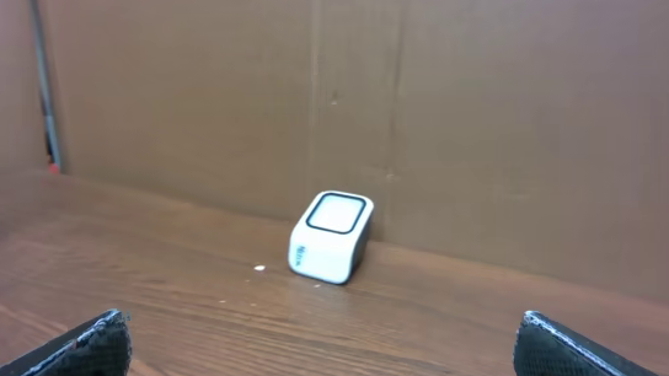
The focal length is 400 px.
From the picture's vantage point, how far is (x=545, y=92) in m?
0.534

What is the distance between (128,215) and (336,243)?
425 millimetres

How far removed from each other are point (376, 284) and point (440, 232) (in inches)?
6.18

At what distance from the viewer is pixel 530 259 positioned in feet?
1.951

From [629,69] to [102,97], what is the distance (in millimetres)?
936

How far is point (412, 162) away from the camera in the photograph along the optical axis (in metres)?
0.625

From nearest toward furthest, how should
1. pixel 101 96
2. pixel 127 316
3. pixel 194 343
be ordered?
pixel 194 343, pixel 127 316, pixel 101 96

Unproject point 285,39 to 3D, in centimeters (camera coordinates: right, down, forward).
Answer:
(-8.0, -24.4, 65.2)

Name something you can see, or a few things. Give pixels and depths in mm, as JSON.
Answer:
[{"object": "cardboard wall", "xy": [423, 90], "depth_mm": 592}]

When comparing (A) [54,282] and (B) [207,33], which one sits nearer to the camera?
(A) [54,282]

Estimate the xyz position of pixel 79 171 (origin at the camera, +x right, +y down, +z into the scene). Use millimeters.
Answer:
(-618, -40, 936)

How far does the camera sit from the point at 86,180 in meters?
0.899

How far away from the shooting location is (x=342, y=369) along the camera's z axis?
1.270 feet

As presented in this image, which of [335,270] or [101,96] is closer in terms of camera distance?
[335,270]

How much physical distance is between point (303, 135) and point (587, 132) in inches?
16.30

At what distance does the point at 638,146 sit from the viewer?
51.2 centimetres

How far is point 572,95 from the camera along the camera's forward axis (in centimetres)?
52.4

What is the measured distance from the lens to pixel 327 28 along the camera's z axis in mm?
621
